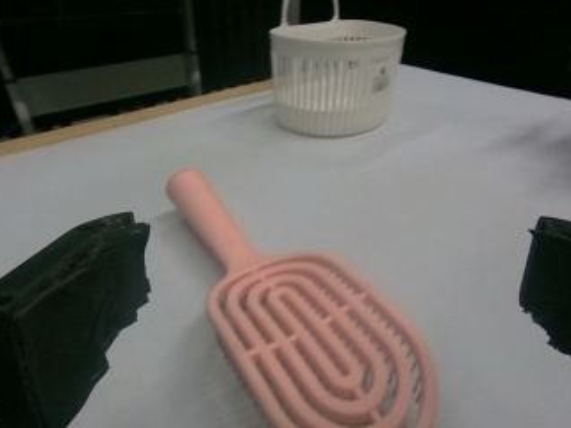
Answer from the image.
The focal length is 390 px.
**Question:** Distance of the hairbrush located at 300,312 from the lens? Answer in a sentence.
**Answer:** Looking through the camera, the hairbrush located at 300,312 is about 0.174 m away.

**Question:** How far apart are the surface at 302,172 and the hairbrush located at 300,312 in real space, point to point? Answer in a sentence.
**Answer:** The actual distance between the surface at 302,172 and the hairbrush located at 300,312 is close to 0.209 m.

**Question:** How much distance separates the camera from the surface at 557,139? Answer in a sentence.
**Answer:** The z-distance from the camera to the surface at 557,139 is 0.434 m.

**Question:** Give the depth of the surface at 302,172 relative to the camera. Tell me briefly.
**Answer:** The camera depth at the surface at 302,172 is 0.365 m.

